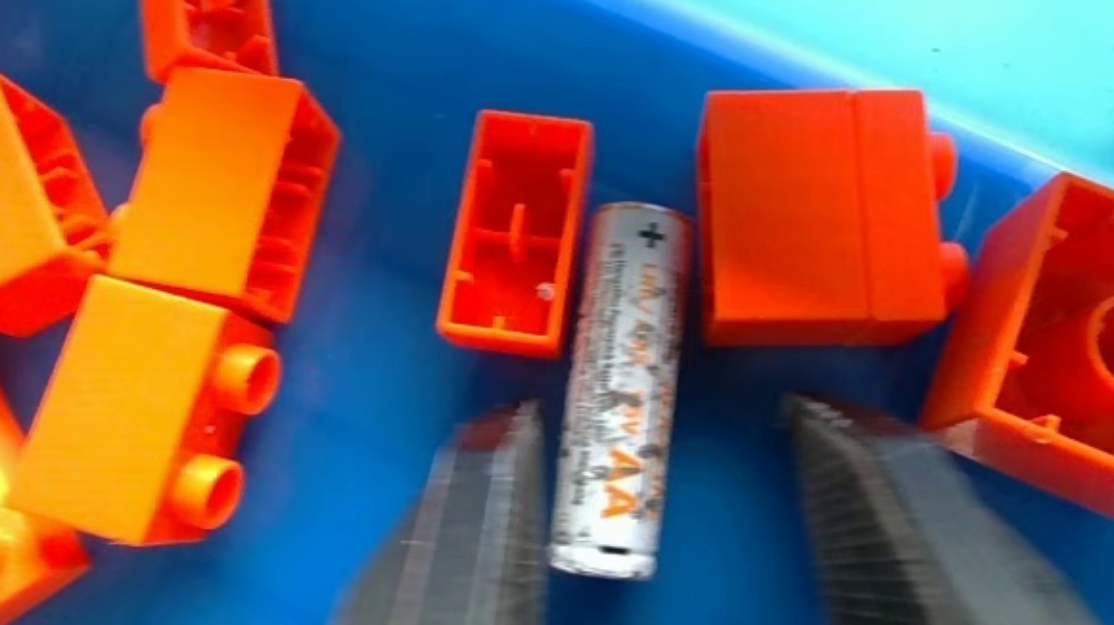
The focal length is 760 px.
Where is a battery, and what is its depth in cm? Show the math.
Position in the image: (629, 326)
Edge pixels: (601, 576), (639, 204)
Span in the image = sqrt((639 - 601)^2 + (576 - 204)^2) = 374 px
Actual span: about 4.9 cm
Depth = focal length * actual span / span in the image = 760 * 4.9 / 374 = 10.0 cm
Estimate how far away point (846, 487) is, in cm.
7.6
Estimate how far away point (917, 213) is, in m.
0.095
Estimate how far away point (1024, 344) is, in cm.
9.9
